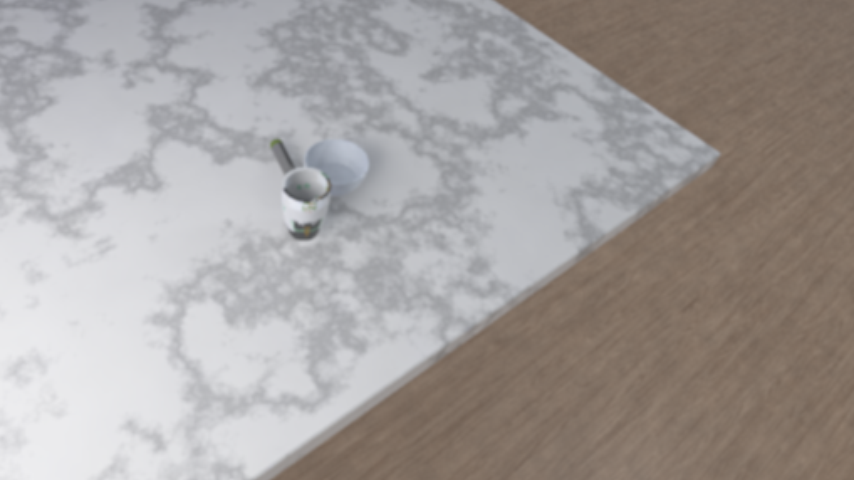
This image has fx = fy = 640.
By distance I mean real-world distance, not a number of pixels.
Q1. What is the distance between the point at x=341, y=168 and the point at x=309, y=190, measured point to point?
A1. 9.2 centimeters.

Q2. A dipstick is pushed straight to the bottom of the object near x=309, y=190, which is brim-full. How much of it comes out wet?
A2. 6.9 centimeters.

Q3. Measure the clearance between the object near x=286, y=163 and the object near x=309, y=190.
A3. 2.8 centimeters.

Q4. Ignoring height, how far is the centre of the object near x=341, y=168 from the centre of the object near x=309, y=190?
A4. 8.5 centimeters.

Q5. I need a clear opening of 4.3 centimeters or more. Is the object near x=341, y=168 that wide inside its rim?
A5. Yes.

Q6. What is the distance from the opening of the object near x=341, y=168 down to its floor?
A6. 2.9 centimeters.

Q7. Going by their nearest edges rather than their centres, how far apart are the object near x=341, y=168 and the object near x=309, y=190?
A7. 2.5 centimeters.

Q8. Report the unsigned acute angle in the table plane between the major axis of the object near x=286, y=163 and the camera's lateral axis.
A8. 62 deg.

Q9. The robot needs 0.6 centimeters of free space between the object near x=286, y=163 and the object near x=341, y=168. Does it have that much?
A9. Yes.

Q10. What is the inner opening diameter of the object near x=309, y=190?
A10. 4.3 centimeters.

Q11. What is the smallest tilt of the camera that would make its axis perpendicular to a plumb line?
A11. 49 deg.

